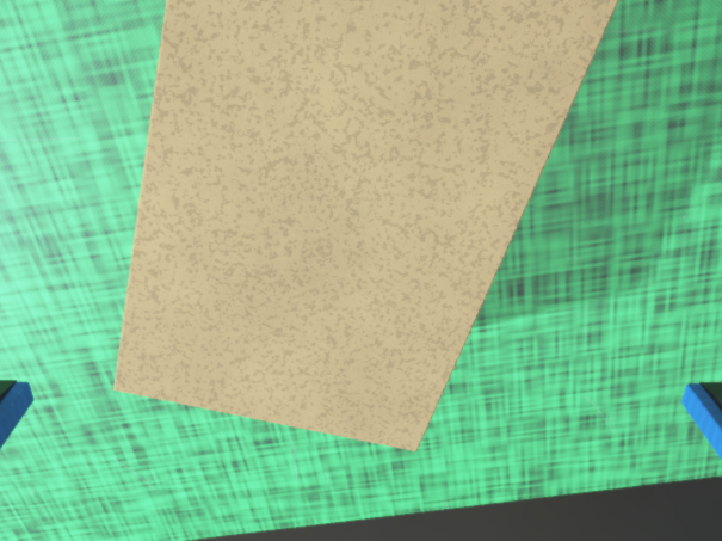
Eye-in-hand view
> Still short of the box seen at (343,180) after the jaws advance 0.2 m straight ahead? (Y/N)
N
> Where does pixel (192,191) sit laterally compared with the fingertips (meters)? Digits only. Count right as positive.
-0.053
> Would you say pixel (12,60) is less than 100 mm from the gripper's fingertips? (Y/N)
N
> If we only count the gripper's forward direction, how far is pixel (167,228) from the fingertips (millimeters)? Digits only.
110
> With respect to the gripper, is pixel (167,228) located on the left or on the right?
left
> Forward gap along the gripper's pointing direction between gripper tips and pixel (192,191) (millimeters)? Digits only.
110
